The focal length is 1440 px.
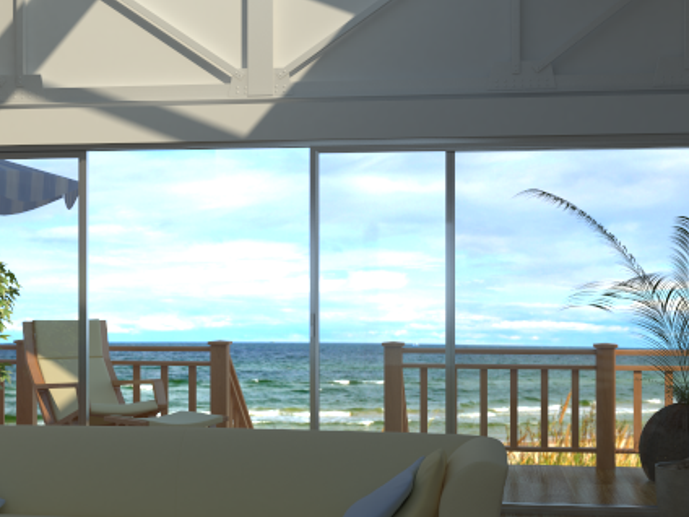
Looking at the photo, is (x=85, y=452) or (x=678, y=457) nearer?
(x=85, y=452)

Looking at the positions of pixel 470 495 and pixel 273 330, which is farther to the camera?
pixel 273 330

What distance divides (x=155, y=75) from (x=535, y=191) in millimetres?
2181

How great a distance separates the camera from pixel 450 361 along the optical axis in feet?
25.6

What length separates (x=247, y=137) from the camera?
785 cm

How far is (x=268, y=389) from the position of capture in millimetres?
14498

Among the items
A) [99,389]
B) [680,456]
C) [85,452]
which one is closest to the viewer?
[85,452]

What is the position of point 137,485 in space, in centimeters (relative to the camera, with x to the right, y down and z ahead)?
(-79, 86, 541)

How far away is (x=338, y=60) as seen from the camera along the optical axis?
791cm

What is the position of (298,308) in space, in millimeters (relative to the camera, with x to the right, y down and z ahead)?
(-470, 500, 14507)

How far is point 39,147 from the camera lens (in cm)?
800

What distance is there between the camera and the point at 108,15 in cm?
804

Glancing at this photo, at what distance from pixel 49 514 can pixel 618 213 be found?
144 inches

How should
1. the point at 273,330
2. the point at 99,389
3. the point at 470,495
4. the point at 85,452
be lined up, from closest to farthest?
the point at 470,495 < the point at 85,452 < the point at 99,389 < the point at 273,330

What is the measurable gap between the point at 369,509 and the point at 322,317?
3136 mm

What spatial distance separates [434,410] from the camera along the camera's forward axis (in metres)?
7.80

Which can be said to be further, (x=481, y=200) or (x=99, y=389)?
(x=99, y=389)

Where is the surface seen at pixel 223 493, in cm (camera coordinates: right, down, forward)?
(-45, 88, 537)

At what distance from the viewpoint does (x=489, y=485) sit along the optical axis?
15.4ft

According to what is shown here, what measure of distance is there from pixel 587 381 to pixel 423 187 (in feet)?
4.40

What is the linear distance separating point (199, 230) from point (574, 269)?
726cm

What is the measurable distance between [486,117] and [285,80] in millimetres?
1106

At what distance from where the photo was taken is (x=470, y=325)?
7791mm
